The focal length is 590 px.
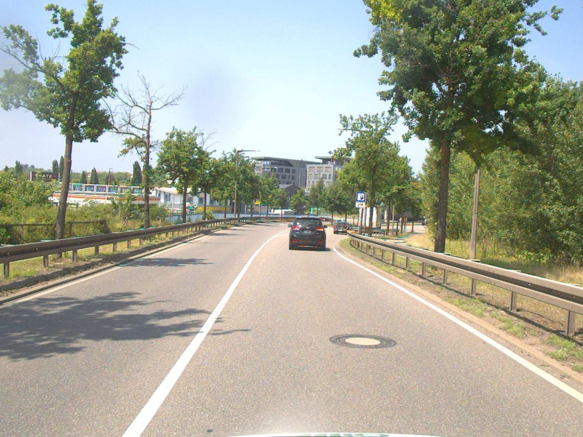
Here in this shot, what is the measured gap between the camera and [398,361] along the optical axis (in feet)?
20.3

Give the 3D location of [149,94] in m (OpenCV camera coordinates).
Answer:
(-6.92, -5.77, 28.86)

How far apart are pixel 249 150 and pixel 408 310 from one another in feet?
203

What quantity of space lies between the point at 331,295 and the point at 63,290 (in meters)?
5.23

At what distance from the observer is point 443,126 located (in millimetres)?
15121

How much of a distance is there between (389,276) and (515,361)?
925 centimetres

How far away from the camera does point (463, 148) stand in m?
16.2

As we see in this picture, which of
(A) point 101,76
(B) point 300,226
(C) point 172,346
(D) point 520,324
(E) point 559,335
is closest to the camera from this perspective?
(C) point 172,346

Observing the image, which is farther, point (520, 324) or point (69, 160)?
point (69, 160)

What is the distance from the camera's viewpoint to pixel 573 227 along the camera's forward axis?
20.5 metres

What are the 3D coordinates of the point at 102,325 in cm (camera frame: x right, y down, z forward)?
(-258, 139, 814)

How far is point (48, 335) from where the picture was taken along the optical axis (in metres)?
7.52

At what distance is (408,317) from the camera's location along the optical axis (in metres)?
9.27

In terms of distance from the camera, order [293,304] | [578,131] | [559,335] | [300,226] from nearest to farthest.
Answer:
[559,335]
[293,304]
[578,131]
[300,226]

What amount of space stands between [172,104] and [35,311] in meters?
20.2

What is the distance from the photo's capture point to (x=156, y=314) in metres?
9.12

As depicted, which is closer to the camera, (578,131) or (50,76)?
(50,76)

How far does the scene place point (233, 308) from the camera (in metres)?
9.75

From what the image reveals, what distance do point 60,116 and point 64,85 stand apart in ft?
2.71

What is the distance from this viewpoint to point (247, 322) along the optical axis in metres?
8.62

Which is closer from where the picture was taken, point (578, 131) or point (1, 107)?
point (1, 107)

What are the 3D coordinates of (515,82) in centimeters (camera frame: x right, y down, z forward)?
(581, -335, 1503)

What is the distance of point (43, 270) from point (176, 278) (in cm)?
303
